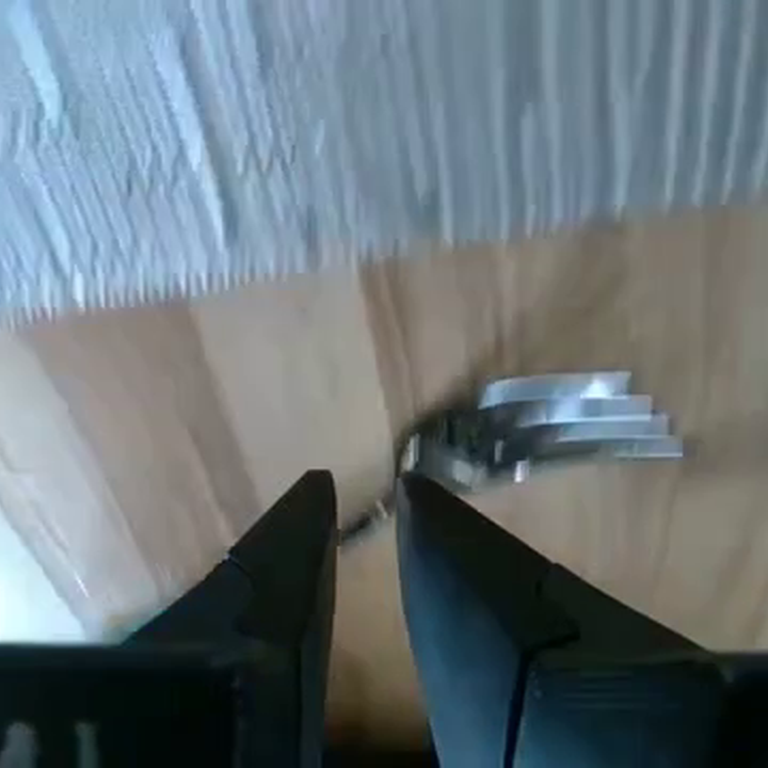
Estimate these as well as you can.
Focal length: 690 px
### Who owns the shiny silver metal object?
The photo can't tell me who owns it.

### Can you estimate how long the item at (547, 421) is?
56mm

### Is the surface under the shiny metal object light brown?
Yes, it's light brown.

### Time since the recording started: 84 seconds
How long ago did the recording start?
84 seconds

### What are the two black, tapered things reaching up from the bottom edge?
The gripper's fingers

